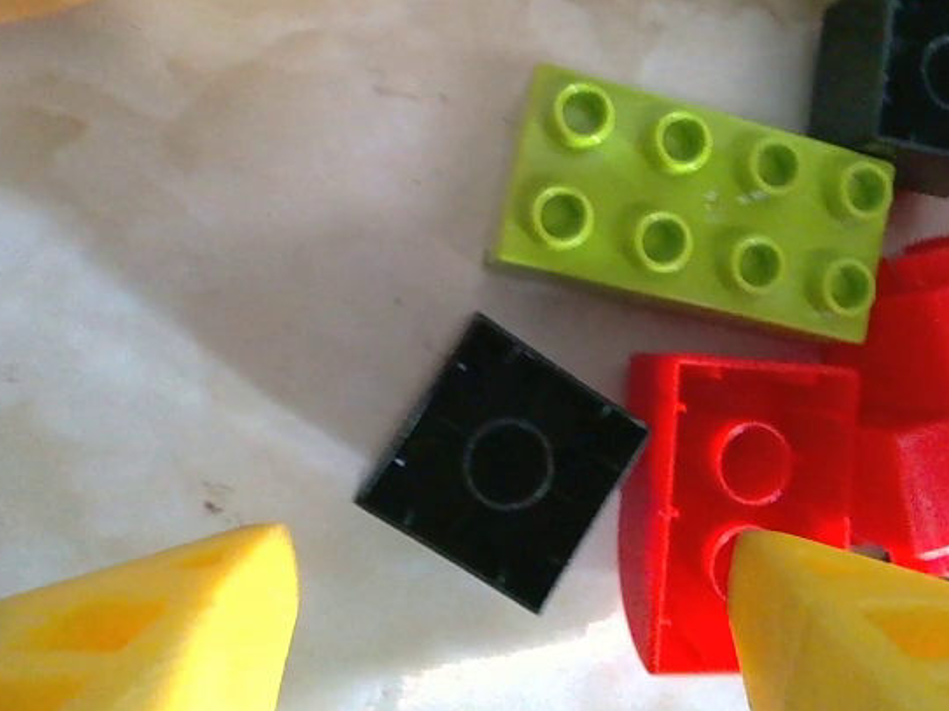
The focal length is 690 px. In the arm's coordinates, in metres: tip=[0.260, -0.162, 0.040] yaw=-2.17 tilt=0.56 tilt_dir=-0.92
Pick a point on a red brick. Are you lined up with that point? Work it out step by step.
Red brick: at (738, 491)
Going straight down, the gripper lands at: (506, 554)
Gap right in the image ≈ 0.037 m
Gap up in the image ≈ 0.008 m
Image right, in the arm's axes = (cos(yaw), sin(yaw)) = (cos(-2.17), sin(-2.17)) = (-0.564, -0.826)
Image up, in the arm's axes = (-sin(yaw), cos(yaw)) = (0.826, -0.564)
Move = gap right · image right + gap up · image up = 0.037 · (-0.564, -0.826) + 0.008 · (0.826, -0.564) = (-0.014, -0.035) m
New position = tip + move = (0.260, -0.162) + (-0.014, -0.035) = (0.246, -0.197) m
Distance to move = √((-0.014)² + (-0.035)²) = 0.038 m
Lined up (within 0.02 m)? 0.038 ≥ 0.02, so no
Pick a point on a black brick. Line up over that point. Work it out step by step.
Black brick: at (504, 462)
Going straight down, the gripper lands at: (506, 554)
Gap right in the image ≈ 0.000 m
Gap up in the image ≈ 0.013 m
Image right, in the arm's axes = (cos(yaw), sin(yaw)) = (cos(-2.17), sin(-2.17)) = (-0.564, -0.826)
Image up, in the arm's axes = (-sin(yaw), cos(yaw)) = (0.826, -0.564)
Move = gap right · image right + gap up · image up = 0.000 · (-0.564, -0.826) + 0.013 · (0.826, -0.564) = (0.011, -0.007) m
New position = tip + move = (0.260, -0.162) + (0.011, -0.007) = (0.271, -0.169) m
Distance to move = √(0.011² + (-0.007)²) = 0.013 m
Lined up before the move (within 0.02 m)? 0.013 < 0.02, so yes
